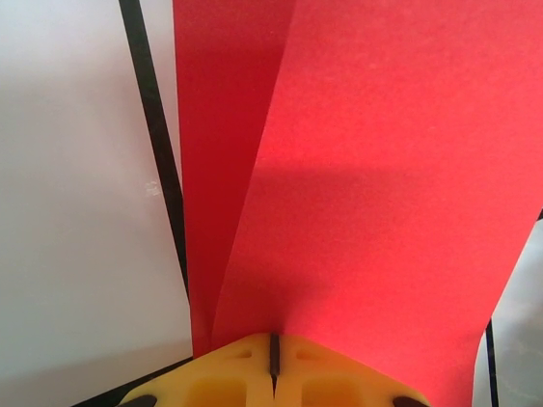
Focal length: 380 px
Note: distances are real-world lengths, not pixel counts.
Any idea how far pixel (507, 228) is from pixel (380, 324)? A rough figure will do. 5 cm
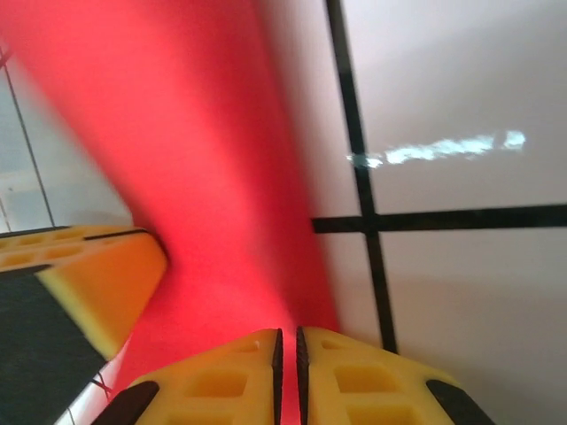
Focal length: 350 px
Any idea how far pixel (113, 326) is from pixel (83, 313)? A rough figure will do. 1 cm
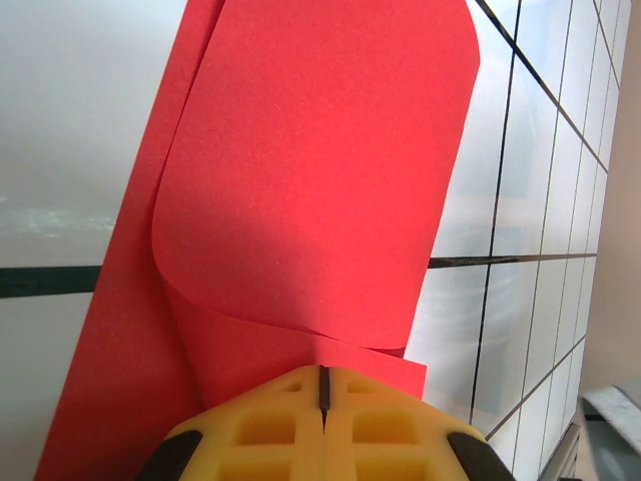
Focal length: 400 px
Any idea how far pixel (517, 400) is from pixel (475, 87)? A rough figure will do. 21 cm
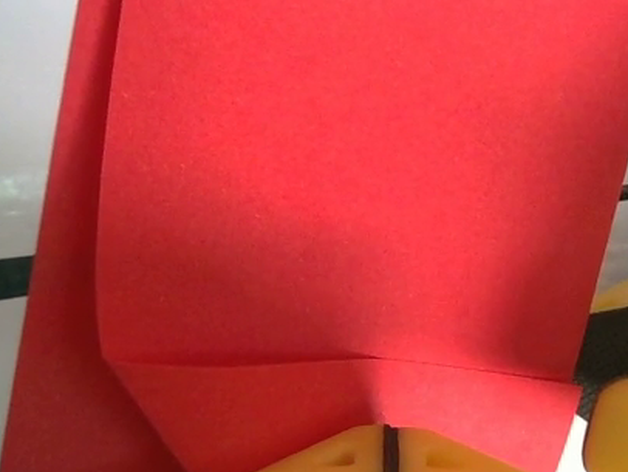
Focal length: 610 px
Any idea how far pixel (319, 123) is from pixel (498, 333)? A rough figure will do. 5 cm
